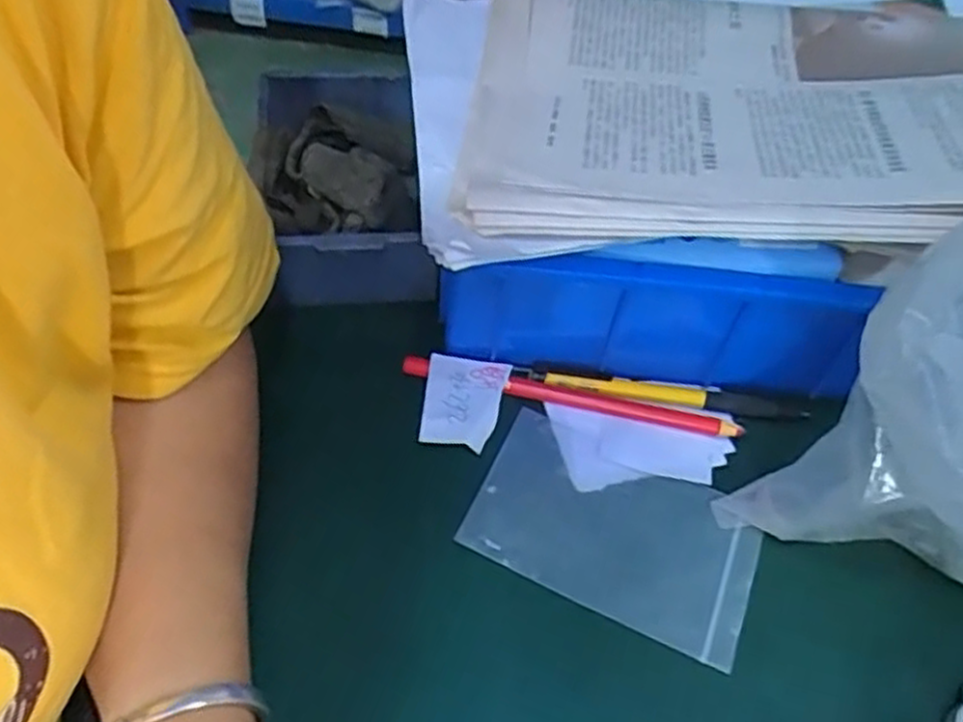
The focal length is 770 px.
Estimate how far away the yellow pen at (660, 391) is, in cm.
38.3
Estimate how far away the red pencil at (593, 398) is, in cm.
38.1
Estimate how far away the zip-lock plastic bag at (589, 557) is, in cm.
34.0
